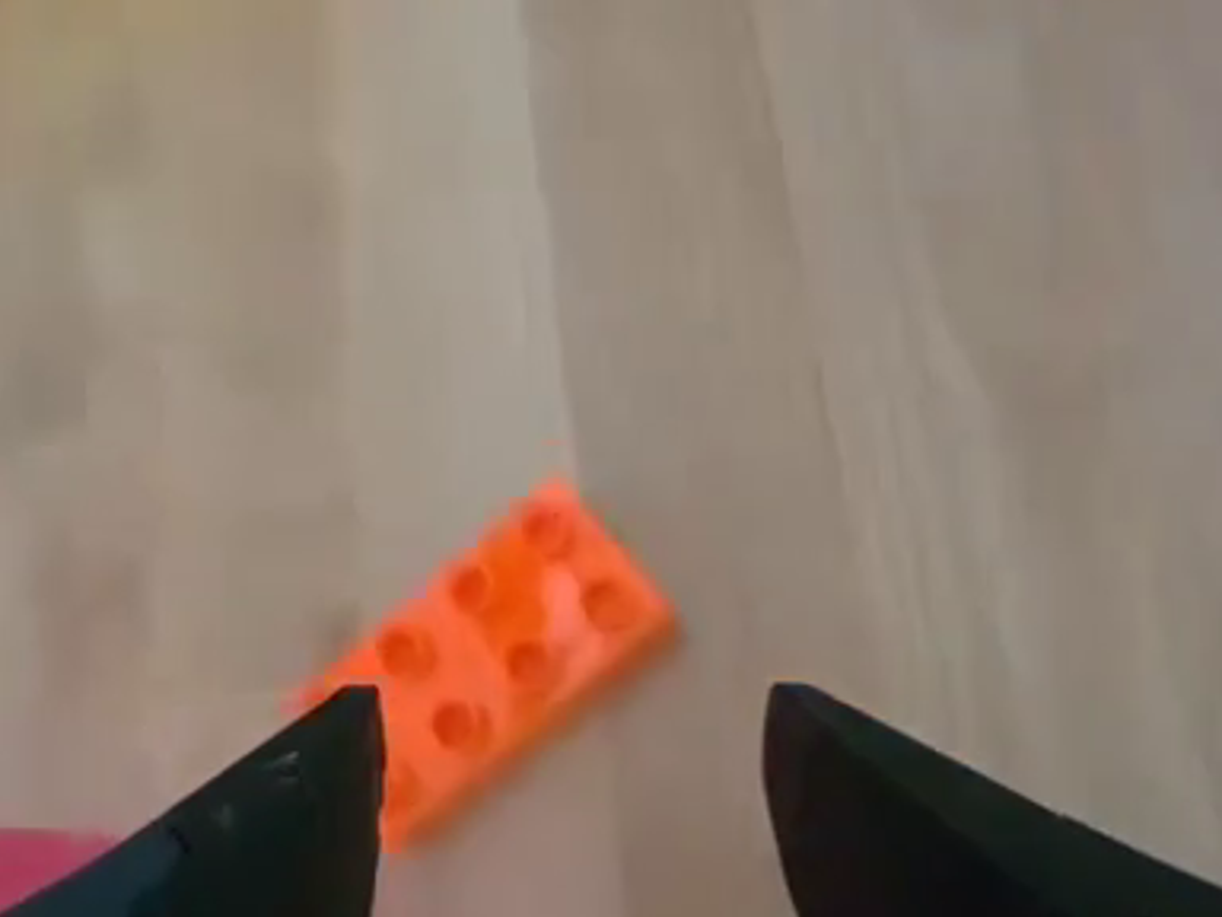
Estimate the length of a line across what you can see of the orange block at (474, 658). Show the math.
Actual span ~ 3.1 cm
Opposite edges: (423, 596), (539, 736)
Apparent span = sqrt((539 - 423)**2 + (736 - 596)**2) = 182 px
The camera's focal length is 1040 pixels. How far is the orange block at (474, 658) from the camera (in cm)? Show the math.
Depth = focal length * actual span / apparent span = 1040 * 3.1 / 182 = 17.7 cm
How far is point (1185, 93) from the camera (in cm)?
18.2
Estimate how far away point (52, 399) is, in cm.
23.5
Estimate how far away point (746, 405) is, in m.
0.191
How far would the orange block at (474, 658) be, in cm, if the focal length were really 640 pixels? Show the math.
Depth = focal length * actual span / apparent span = 640 * 3.1 / 182 = 10.9 cm
